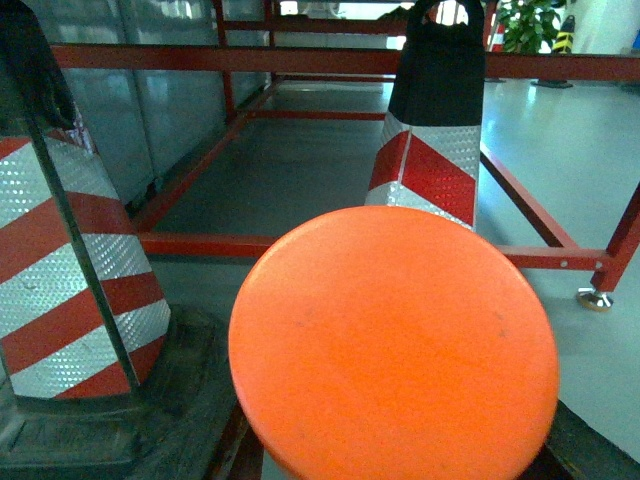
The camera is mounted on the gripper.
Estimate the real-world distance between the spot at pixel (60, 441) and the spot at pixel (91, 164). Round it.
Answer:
around 0.42 m
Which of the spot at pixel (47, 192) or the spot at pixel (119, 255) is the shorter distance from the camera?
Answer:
the spot at pixel (47, 192)
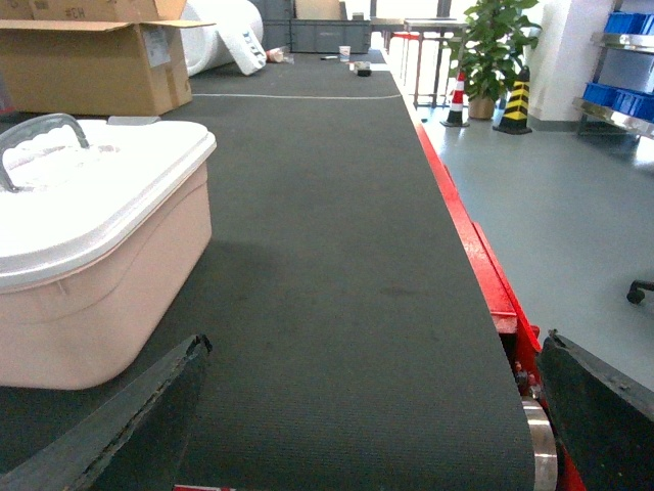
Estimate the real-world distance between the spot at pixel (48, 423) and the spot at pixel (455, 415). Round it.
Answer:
around 0.33 m
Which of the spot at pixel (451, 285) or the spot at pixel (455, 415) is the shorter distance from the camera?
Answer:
the spot at pixel (455, 415)
